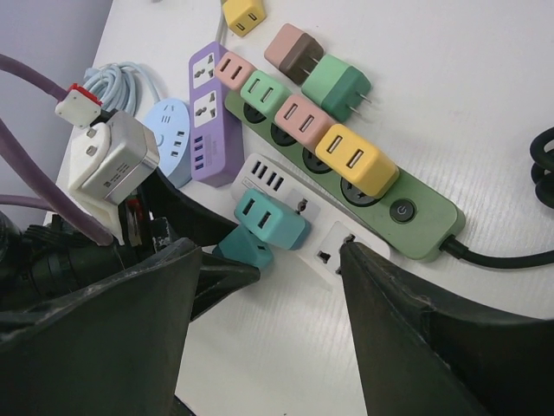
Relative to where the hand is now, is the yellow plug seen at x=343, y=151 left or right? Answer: right
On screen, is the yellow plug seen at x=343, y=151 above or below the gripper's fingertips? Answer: above
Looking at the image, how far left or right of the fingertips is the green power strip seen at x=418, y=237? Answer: right: 3.8in
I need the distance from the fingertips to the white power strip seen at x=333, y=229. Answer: around 4.5in
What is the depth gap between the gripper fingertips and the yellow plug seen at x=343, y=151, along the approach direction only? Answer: around 3.1in
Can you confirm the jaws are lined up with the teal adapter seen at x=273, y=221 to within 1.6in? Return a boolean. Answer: false
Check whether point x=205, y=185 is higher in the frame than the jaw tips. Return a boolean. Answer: true
